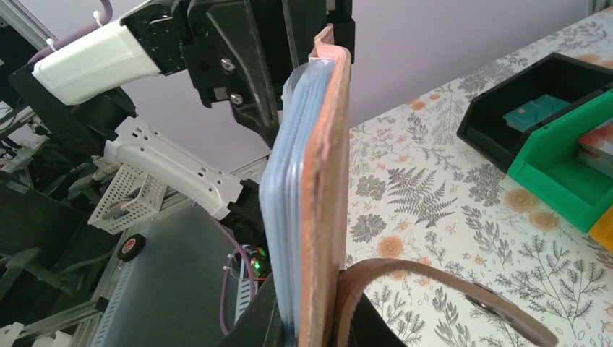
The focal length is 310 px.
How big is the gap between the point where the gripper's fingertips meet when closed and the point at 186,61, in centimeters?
14.8

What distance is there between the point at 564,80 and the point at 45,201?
2533mm

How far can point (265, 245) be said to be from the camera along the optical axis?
544 mm

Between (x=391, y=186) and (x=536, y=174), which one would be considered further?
(x=391, y=186)

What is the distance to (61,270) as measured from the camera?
170.6cm

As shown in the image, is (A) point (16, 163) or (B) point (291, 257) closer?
(B) point (291, 257)

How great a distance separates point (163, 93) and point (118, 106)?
303mm

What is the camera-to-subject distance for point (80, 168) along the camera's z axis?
2.71 metres

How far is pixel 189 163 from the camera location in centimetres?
46.4

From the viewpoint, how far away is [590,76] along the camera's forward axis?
17.16 inches

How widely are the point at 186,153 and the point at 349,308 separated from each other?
0.45 metres

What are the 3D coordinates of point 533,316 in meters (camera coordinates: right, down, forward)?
(0.250, 0.155, 0.341)

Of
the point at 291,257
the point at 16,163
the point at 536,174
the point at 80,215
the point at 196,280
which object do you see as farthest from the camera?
the point at 16,163

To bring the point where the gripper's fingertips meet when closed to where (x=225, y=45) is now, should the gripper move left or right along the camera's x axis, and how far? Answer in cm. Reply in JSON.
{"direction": "left", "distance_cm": 4.1}

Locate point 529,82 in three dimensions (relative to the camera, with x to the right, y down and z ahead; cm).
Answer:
(35.9, -15.1, 49.7)

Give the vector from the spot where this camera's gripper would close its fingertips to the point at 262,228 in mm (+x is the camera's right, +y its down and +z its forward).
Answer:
(-75, 49, 397)

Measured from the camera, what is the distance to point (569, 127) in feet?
1.31

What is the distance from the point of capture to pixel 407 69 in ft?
2.31

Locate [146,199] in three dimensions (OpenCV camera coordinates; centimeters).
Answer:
(-46.6, 6.8, 89.2)

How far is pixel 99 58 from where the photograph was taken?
31.1 cm

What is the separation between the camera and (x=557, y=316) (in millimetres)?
331

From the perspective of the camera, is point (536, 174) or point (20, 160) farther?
point (20, 160)

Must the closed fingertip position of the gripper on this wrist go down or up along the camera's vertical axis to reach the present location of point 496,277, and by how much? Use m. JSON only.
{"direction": "down", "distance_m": 0.093}

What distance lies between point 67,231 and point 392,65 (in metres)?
2.21

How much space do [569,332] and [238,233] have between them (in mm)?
429

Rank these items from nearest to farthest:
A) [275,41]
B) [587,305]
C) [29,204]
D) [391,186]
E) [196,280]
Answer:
[275,41], [587,305], [391,186], [196,280], [29,204]

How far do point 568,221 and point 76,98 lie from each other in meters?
0.62
